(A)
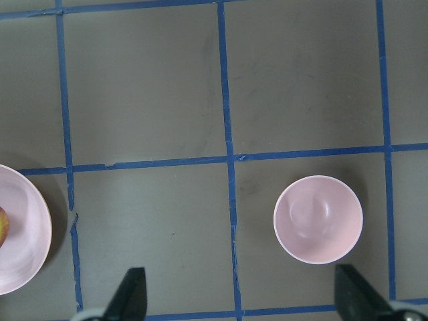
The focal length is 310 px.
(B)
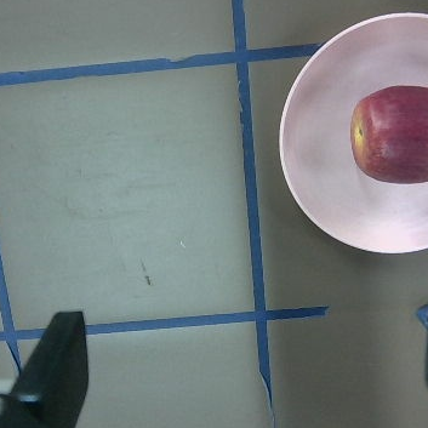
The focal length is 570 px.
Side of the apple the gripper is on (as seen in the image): left
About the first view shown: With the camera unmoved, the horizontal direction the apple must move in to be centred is right.
